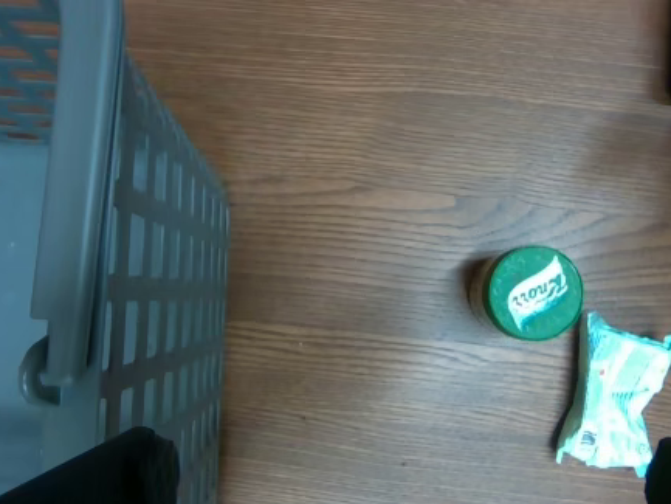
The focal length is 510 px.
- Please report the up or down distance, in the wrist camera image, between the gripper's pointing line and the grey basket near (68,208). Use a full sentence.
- In the end effector frame, the vertical misalignment between the approach axis and the grey basket near (68,208) is 2.6 centimeters up.
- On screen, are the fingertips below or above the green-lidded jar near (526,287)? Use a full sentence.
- The fingertips appear below the green-lidded jar near (526,287) in the picture.
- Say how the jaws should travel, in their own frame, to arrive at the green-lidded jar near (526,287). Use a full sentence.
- Move the gripper 8.0 centimeters right, 8.0 centimeters down and 22.9 centimeters forward.
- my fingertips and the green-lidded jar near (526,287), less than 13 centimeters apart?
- No.
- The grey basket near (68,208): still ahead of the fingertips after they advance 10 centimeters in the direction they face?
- No.
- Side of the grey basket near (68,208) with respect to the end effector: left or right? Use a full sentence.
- In the photo, the grey basket near (68,208) is found to the left of the gripper.
